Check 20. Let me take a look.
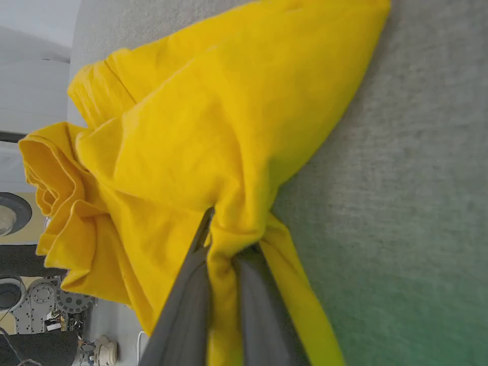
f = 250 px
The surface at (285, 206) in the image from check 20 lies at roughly 10.4 cm from the camera.
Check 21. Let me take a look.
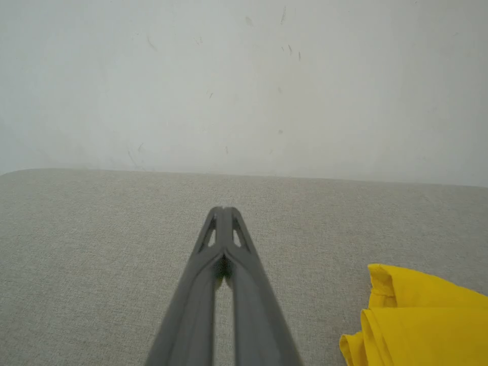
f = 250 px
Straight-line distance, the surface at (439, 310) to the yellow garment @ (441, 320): 0.8 cm.
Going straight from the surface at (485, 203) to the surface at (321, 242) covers 30.7 cm.
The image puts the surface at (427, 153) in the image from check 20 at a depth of 7.2 cm.
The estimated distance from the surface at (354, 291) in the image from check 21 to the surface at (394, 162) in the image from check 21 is 45.6 cm.
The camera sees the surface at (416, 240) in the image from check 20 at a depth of 7.6 cm.
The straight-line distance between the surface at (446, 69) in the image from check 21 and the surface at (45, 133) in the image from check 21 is 96.7 cm.
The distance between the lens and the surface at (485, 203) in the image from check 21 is 40.8 cm.
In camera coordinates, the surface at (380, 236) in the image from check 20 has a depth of 8.2 cm.
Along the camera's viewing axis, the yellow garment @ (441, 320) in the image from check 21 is 18.4 cm out.
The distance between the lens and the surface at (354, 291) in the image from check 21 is 25.0 cm.
